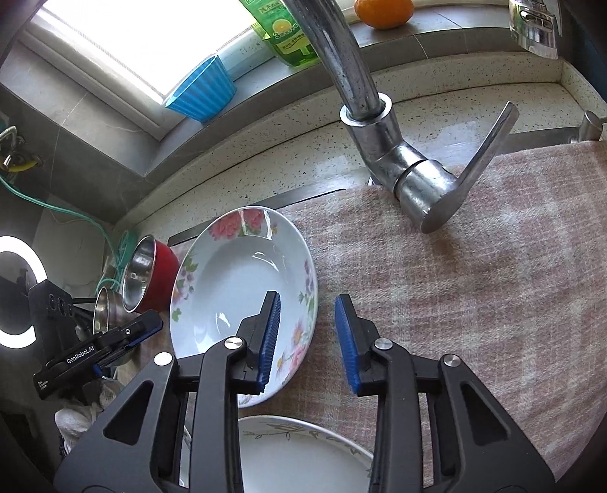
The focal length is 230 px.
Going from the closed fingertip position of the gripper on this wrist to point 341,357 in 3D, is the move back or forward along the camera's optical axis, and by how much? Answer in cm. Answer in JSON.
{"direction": "forward", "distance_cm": 2.4}

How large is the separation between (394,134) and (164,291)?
0.29m

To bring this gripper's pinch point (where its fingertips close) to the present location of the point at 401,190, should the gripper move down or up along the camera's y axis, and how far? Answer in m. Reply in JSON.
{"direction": "up", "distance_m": 0.068}

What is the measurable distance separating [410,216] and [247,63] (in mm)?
361

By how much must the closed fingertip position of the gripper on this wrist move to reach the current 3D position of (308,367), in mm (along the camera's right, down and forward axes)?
(2, 62, 33)

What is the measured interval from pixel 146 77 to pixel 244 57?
22.8 cm

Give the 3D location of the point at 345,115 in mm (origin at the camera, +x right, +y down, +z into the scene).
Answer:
(27, -81, 136)

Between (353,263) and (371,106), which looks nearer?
(371,106)

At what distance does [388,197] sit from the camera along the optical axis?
179 mm

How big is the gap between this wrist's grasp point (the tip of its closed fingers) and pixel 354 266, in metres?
0.06

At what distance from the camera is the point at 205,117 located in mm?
299

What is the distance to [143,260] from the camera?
0.958 ft

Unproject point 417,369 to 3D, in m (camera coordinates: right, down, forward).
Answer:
(0.040, 0.046, 0.067)

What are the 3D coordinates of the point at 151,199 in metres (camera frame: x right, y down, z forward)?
(-0.349, -0.092, 0.448)

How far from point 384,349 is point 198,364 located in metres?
0.07

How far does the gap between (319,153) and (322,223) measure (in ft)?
0.40

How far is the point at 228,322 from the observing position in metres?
0.21

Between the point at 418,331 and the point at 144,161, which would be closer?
the point at 418,331

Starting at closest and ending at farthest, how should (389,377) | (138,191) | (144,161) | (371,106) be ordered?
(389,377) < (371,106) < (144,161) < (138,191)

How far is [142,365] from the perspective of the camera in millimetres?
280

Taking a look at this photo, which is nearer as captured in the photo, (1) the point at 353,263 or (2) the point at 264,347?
(2) the point at 264,347

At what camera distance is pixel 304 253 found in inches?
6.36

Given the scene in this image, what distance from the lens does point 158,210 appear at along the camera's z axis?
19.18 inches

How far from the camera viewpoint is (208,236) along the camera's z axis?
0.23 metres

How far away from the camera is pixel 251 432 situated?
14.9 centimetres

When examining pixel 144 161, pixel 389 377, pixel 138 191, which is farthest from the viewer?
pixel 138 191

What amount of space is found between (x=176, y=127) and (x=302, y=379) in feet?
1.65
